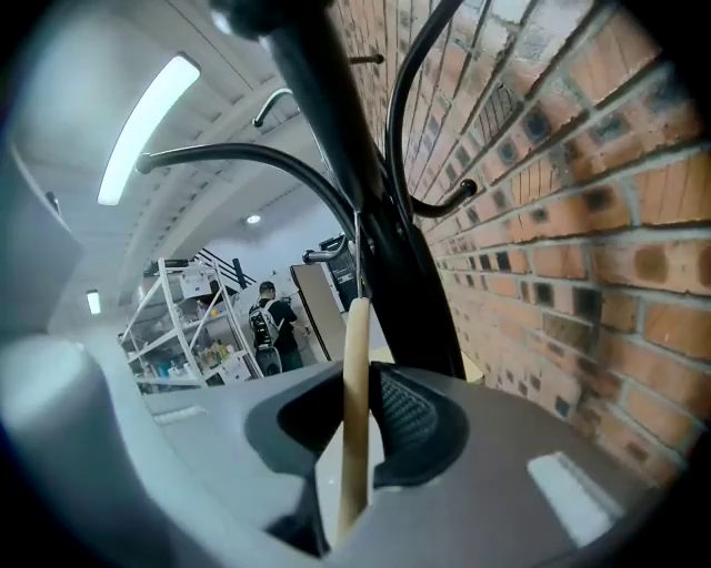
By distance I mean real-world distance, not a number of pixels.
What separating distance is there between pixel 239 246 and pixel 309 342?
14.105 feet

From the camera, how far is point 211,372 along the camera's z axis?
1.048 metres

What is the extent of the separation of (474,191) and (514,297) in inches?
12.13

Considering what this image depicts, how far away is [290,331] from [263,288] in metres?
0.826

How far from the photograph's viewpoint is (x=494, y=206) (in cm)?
27.7

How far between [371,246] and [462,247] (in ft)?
1.625

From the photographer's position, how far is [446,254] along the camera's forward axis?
2.116ft

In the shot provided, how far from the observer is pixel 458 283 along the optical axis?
624 millimetres

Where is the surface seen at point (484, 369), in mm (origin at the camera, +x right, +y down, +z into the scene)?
(532, 373, 566)

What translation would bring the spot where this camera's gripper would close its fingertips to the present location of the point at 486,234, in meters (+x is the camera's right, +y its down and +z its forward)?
(0.316, -0.169, 0.239)

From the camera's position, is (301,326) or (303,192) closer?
(301,326)

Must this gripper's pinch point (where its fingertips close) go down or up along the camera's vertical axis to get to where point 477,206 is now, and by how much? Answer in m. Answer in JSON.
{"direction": "up", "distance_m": 0.232}

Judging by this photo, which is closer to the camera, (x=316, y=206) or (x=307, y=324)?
(x=307, y=324)

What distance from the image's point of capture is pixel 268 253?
4.662 metres

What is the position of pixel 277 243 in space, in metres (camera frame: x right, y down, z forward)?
(-2.401, -1.136, 4.594)

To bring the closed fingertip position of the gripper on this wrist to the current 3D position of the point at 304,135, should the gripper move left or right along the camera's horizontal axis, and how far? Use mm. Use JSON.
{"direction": "left", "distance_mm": 535}

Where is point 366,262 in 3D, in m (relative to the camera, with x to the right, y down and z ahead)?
(0.005, -0.015, 0.124)

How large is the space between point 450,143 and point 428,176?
0.651 ft

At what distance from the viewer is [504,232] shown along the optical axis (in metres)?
0.278

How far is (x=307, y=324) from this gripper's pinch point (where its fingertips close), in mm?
2601

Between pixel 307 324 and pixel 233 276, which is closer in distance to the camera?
pixel 307 324

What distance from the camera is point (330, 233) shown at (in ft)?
14.393

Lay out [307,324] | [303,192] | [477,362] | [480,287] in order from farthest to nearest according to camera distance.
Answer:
[303,192], [307,324], [477,362], [480,287]

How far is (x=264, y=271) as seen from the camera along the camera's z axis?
4.740 metres

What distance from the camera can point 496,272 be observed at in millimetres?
358

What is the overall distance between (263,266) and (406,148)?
5.198 metres

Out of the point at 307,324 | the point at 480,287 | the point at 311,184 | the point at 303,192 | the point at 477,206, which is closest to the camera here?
the point at 311,184
